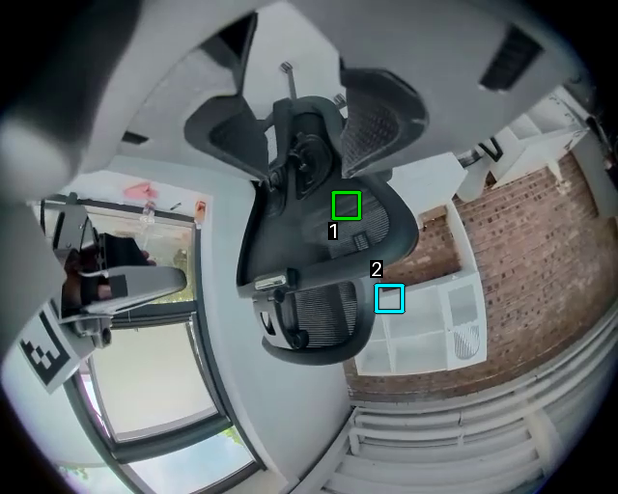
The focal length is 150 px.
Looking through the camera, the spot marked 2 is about 1022 millimetres away.
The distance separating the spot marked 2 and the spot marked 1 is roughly 1037 millimetres.
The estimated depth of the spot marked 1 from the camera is 282 millimetres.
